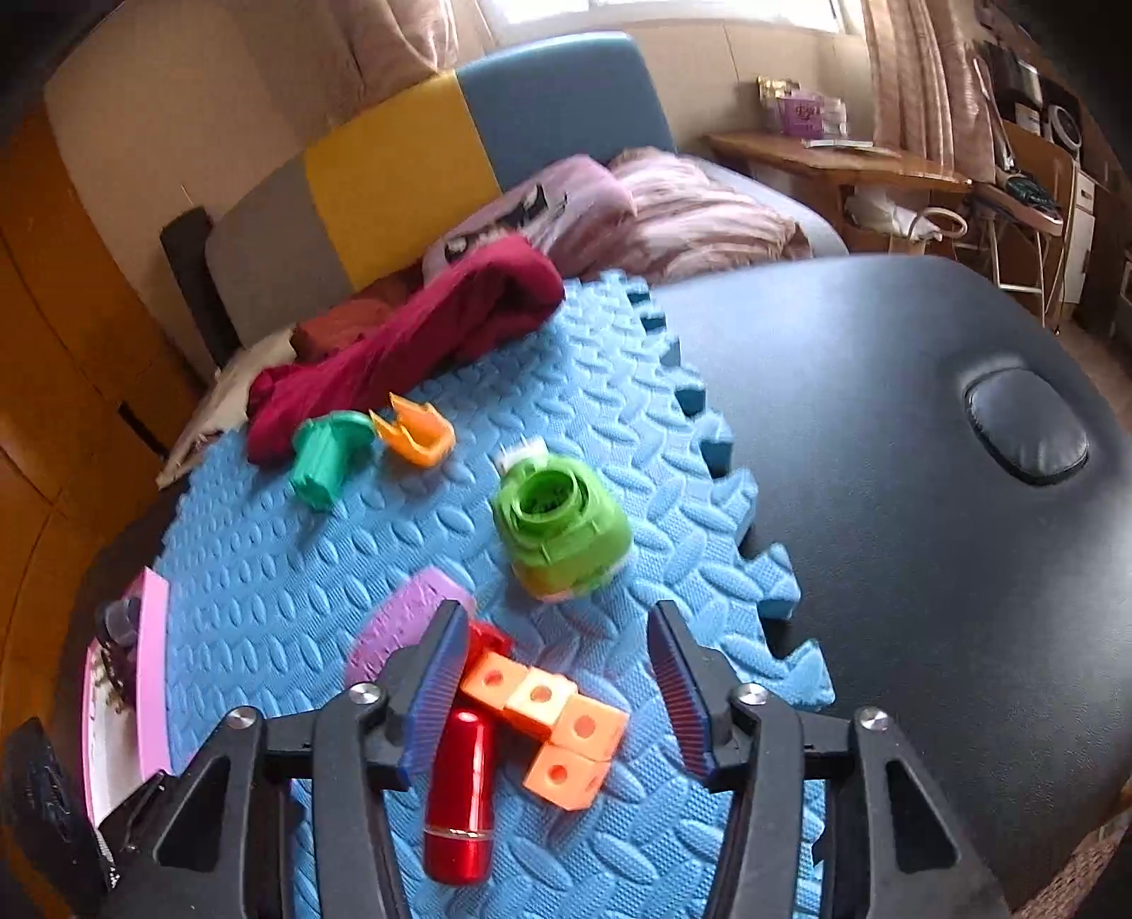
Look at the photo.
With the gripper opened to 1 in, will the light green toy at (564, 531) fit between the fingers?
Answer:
no
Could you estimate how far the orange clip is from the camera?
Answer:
10.3 in
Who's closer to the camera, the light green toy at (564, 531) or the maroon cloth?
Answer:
the light green toy
